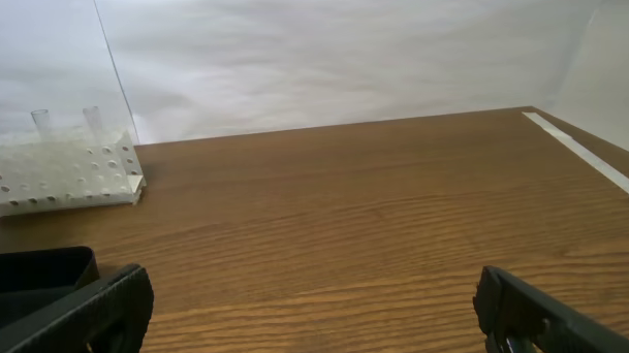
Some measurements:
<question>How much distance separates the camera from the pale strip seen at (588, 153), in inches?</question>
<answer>~20.4 inches</answer>
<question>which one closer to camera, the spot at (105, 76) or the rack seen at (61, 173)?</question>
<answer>the rack seen at (61, 173)</answer>
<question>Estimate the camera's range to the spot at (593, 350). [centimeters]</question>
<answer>~6.0 centimeters</answer>
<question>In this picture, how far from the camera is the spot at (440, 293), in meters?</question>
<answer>~0.302 meters</answer>
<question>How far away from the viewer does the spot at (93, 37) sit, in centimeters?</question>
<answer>~50.8 centimeters</answer>
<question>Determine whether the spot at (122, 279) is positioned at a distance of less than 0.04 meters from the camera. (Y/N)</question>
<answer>N</answer>
